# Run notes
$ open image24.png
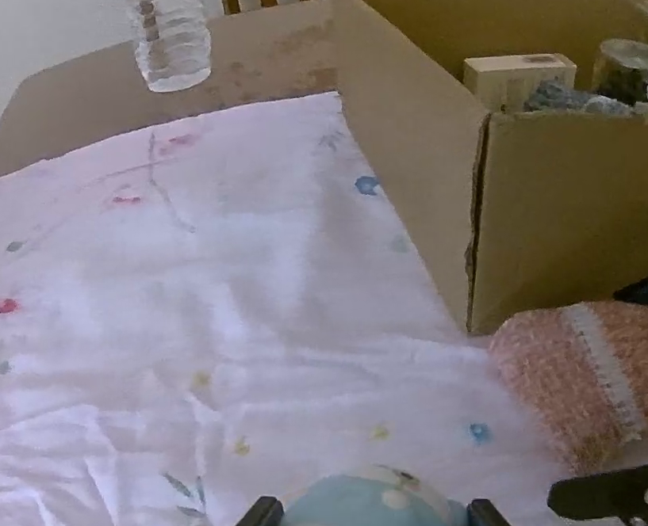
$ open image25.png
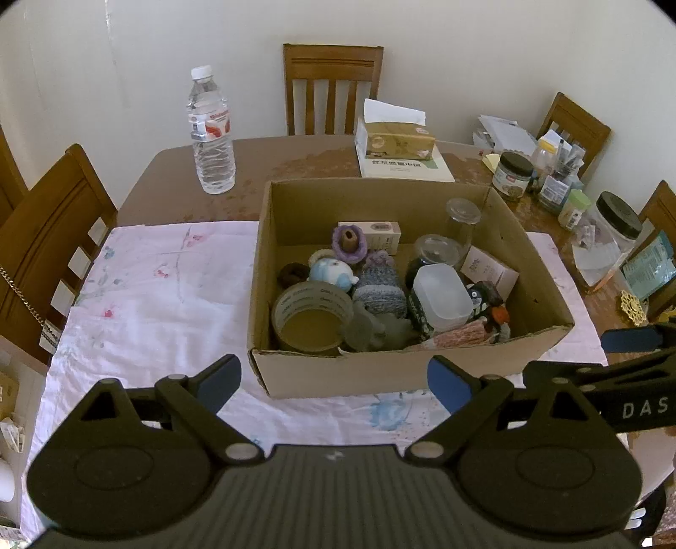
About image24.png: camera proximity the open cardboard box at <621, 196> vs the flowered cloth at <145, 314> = open cardboard box
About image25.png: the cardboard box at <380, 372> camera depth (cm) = 24.1
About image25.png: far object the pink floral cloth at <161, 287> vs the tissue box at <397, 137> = tissue box
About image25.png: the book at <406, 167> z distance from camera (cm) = 53.7
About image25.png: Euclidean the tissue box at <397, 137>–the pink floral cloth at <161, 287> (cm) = 45.7
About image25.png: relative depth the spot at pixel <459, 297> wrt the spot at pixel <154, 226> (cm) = -15.7
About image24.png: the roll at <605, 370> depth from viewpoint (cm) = 18.9
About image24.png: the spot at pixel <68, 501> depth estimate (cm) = 20.4
